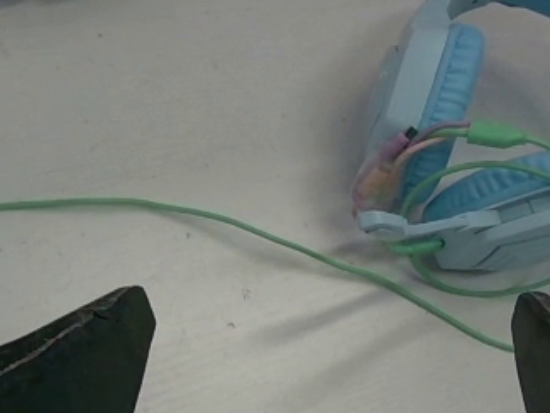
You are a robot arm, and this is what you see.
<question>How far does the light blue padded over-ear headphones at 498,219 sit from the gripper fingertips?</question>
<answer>About 9.1in.</answer>
